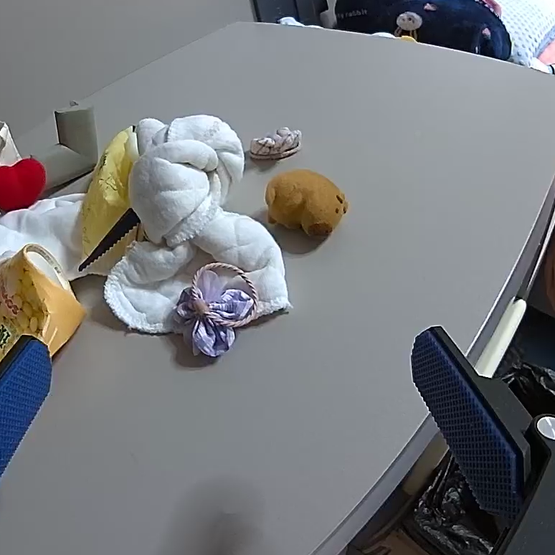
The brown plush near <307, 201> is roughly 4.5 centimetres across.
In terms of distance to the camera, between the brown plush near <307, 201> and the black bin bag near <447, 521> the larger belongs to the black bin bag.
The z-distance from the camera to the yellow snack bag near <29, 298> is 20.5 centimetres.
